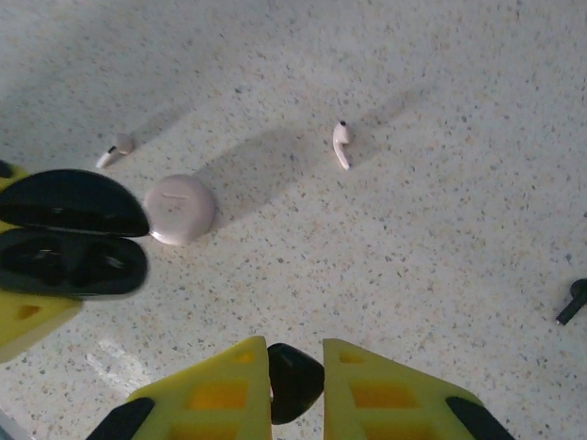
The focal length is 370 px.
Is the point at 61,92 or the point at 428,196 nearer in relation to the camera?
the point at 428,196

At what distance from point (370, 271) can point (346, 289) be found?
0.019 m

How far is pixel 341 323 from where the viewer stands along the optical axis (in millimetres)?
234

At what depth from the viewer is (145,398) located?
0.206ft

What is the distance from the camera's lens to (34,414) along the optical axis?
0.243 m

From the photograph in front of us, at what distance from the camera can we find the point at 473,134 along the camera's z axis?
254 mm

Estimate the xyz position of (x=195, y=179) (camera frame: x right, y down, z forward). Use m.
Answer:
(-0.068, -0.028, 0.256)

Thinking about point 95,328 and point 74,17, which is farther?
point 74,17

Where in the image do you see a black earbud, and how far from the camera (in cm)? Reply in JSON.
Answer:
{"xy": [292, 383], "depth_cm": 8.2}

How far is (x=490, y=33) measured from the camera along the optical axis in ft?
0.891

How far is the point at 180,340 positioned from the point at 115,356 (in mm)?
47

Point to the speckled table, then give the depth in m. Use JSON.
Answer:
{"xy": [413, 227], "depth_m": 0.244}

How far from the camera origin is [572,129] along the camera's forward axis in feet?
0.811

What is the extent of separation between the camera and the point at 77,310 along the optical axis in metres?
0.131

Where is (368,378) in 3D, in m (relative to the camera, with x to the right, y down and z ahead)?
(0.014, 0.030, 0.070)

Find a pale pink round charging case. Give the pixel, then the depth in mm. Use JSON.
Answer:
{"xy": [178, 209], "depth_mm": 244}

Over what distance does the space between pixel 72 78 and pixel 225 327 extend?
0.807 ft

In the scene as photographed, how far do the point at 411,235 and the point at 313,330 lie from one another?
3.50 inches

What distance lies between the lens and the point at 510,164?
247mm

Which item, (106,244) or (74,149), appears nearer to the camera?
(106,244)
